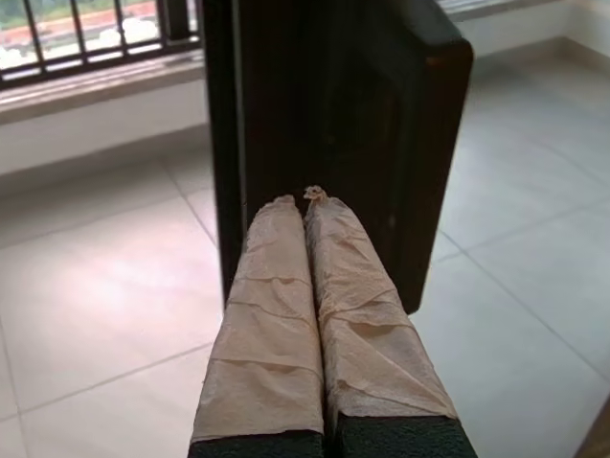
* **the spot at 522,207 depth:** 2.06 m.
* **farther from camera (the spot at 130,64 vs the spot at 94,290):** The spot at 130,64.
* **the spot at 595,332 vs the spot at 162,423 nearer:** The spot at 162,423.
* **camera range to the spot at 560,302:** 1.75 m.
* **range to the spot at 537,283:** 1.81 m.
